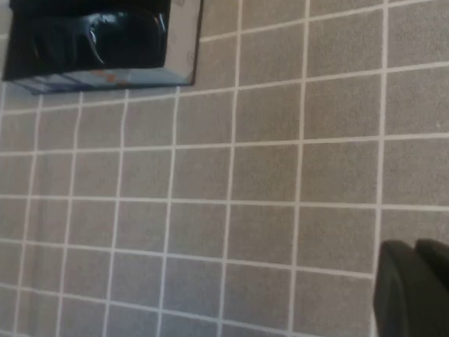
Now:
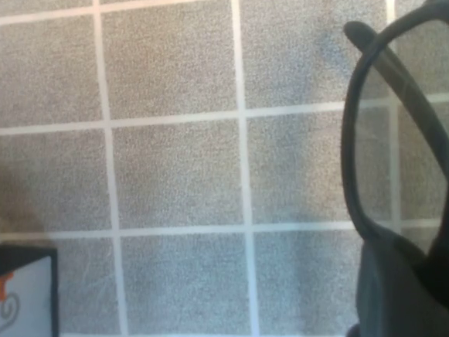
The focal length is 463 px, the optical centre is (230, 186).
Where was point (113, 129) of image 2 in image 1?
out of view
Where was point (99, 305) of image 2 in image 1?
[224, 17]
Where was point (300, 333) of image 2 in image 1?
[329, 14]
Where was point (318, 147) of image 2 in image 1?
out of view
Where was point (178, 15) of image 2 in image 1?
out of view
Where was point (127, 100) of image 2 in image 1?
out of view
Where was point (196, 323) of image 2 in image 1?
[274, 18]
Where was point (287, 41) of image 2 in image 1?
out of view
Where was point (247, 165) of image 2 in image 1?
out of view
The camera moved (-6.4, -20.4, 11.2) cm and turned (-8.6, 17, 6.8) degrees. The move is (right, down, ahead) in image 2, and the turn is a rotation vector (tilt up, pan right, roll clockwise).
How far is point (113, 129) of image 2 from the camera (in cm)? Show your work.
Same point in image 1: out of view, so can't triangulate
Depth ≈ 17.0 cm
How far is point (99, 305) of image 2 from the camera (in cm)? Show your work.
Same point in image 1: (224, 17)
Lens distortion: small
Corrected for the turn = (224, 17) rotated by (8.6, -17, -6.8) degrees = (48, -69)
Shift in y = -69 − 305 = -374 px
Pixels from centre = -69 − 186 = -255 px
Depth = (focal length × move down − pixels from centre × move ahead) / shift = (463 × (-20.4) − (-255) × 11.2) / (-374) = (-9445.2 − (-2856)) / (-374) = -6589.2 / (-374) = 17.6 cm
